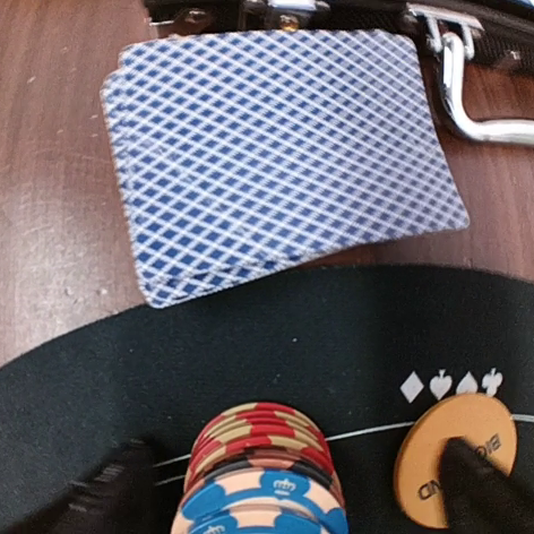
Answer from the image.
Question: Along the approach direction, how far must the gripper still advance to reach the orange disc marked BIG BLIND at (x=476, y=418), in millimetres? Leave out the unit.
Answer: 17

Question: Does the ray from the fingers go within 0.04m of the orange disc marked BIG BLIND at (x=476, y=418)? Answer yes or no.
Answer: no

